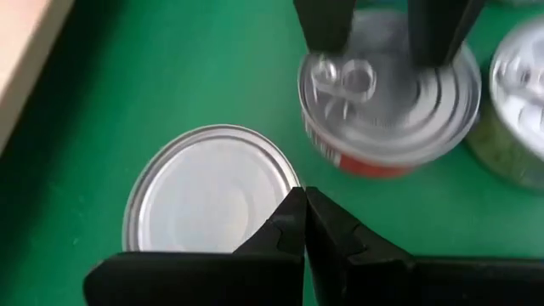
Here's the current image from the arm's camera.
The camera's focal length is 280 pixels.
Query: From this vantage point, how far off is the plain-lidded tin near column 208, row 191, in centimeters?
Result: 12.6 cm
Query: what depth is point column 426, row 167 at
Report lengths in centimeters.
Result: 15.3 cm
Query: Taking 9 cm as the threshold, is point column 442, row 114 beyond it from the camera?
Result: yes
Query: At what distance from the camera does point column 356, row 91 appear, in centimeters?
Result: 14.2 cm
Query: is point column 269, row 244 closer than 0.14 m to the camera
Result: yes
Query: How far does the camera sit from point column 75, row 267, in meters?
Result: 0.155 m
